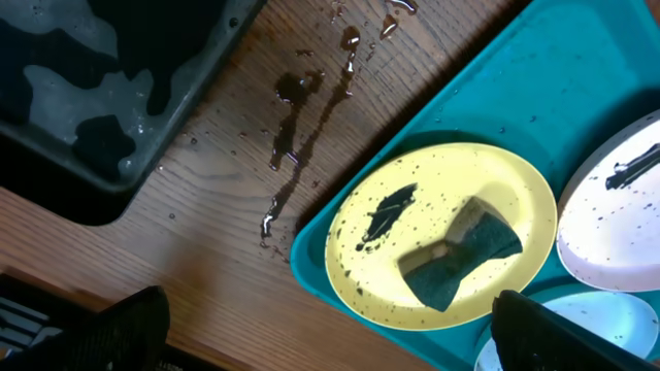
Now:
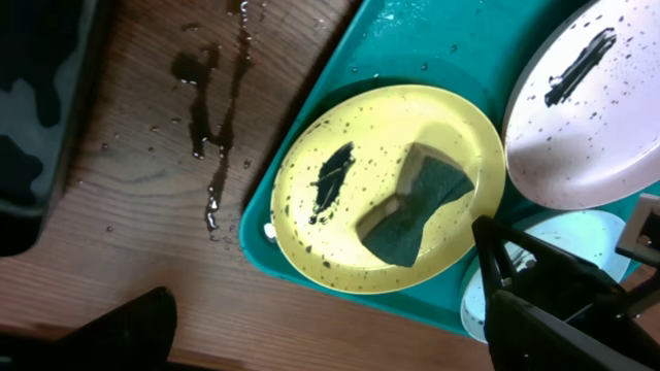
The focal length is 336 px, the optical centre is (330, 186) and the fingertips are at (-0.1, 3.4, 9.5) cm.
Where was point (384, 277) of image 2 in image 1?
[410, 315]
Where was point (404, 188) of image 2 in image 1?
[455, 236]
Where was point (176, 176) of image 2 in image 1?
[248, 181]
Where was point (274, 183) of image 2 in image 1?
[340, 208]
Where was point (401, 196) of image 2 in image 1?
[450, 243]
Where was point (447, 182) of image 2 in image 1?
[500, 240]
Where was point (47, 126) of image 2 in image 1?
[151, 114]
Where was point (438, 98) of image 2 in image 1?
[507, 160]
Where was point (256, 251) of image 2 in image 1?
[301, 266]
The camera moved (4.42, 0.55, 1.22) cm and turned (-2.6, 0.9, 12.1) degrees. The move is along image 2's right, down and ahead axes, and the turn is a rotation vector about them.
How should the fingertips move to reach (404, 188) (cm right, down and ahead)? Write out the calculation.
In image 1: (455, 236)
Lens distortion: small
With the camera's turn undone = (455, 236) rotated by (2.6, -0.9, -12.1) degrees = (455, 194)
Disparity in x = 455 - 404 = 51 px
Pixels from centre = 455 - 330 = 125 px
Depth = (focal length * move right - pixels from centre * move ahead) / disparity = (336 * 4.42 - 125 * 1.22) / 51 = (1485.12 - 152.5) / 51 = 1332.62 / 51 = 26.1 cm
Right of the camera = (x - centre x) * depth / focal length = (404 - 330) * 26.1 / 336 = 5.7 cm
Down from the camera = (y - centre y) * depth / focal length = (188 - 186) * 26.1 / 336 = 0.2 cm
Offset = (right, down, depth) - fingertips = (5.7, 0.2, 26.1) - (-0.1, 3.4, 9.5) = (5.8, -3.2, 16.6) cm
Would closing now pinch that exact spot? no
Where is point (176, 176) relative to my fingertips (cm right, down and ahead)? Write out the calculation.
In image 1: (248, 181)
Lens distortion: small
With the camera's turn undone = (248, 181) rotated by (2.6, -0.9, -12.1) degrees = (242, 184)
Disparity in x = 242 - 176 = 66 px
Pixels from centre = 242 - 330 = -88 px
Depth = (focal length * move right - pixels from centre * move ahead) / disparity = (336 * 4.42 - (-88) * 1.22) / 66 = (1485.12 - (-107.36)) / 66 = 1592.48 / 66 = 24.1 cm
Right of the camera = (x - centre x) * depth / focal length = (176 - 330) * 24.1 / 336 = -11.0 cm
Down from the camera = (y - centre y) * depth / focal length = (176 - 186) * 24.1 / 336 = -0.7 cm
Offset = (right, down, depth) - fingertips = (-11.0, -0.7, 24.1) - (-0.1, 3.4, 9.5) = (-10.9, -4.1, 14.6) cm
Would closing now pinch that exact spot? no
